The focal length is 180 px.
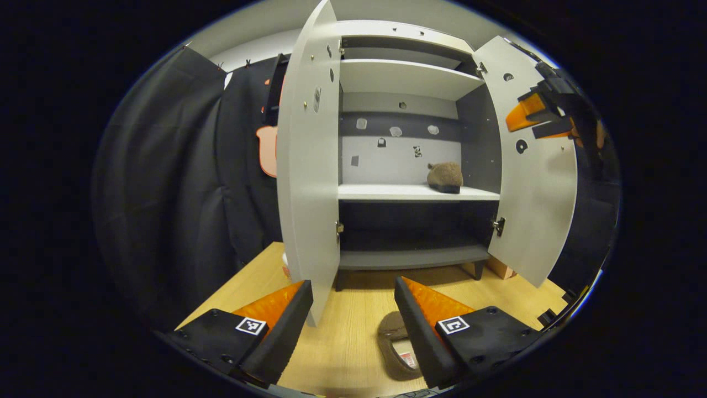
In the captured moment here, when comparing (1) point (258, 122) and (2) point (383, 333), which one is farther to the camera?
(1) point (258, 122)

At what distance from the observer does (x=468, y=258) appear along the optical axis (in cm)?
41.1

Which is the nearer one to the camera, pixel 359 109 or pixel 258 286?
pixel 258 286

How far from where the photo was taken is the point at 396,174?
0.675 metres

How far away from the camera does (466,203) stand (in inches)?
23.60

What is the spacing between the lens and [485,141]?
43.7 centimetres

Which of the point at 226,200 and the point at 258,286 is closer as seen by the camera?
the point at 258,286

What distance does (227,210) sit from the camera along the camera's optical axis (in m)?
0.849

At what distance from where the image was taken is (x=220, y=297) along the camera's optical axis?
35.3 centimetres

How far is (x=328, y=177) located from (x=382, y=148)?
410 mm

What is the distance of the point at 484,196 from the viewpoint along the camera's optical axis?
38.4 cm

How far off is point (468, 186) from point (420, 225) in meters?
0.266

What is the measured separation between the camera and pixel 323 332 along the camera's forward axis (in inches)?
12.30

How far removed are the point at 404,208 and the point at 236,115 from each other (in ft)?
3.901

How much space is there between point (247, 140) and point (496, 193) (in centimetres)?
125.2

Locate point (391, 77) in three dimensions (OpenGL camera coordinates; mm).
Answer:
(139, 506, -472)

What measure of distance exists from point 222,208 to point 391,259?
3.112 feet

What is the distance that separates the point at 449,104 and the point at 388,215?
62.5 cm

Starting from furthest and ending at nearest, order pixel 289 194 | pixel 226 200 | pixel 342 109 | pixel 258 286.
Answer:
pixel 226 200, pixel 342 109, pixel 258 286, pixel 289 194

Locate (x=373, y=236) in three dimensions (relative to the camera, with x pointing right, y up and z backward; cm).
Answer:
(7.4, -14.2, -61.3)

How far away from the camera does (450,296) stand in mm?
412

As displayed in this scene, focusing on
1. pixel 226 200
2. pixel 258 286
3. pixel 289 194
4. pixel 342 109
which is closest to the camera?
pixel 289 194

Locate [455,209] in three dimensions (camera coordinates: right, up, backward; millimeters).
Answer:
(435, -36, -652)
